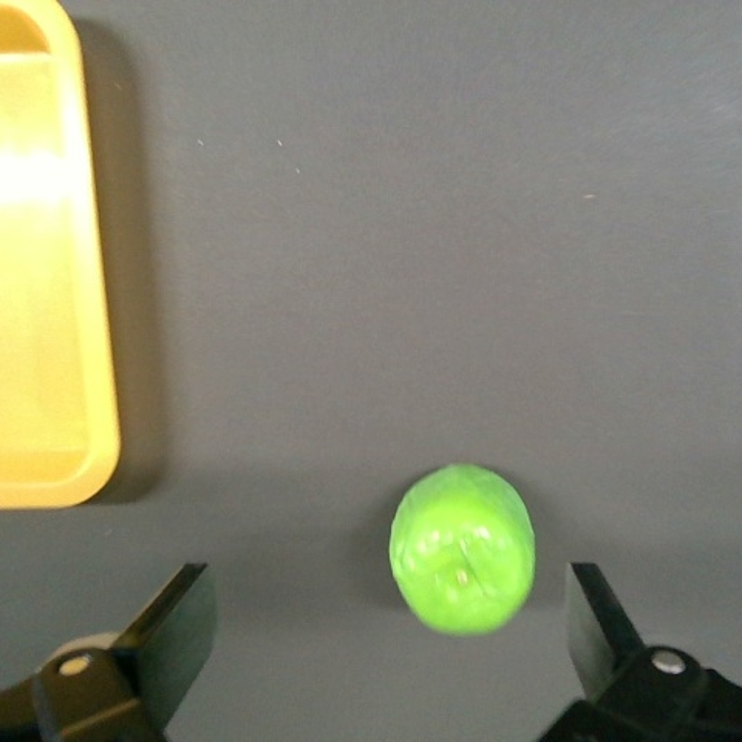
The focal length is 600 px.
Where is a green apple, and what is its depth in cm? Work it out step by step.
Pixel: (461, 534)
Edges: (462, 464), (462, 634)
Size in pixels = 634 - 464 = 170 px
Physical size ≈ 8.1 cm
Distance from the camera = focal length × physical size / size in pixels = 600 × 8.1 / 170 = 28.6 cm
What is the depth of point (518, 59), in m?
0.30
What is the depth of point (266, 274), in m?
0.32
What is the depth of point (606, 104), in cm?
30.4
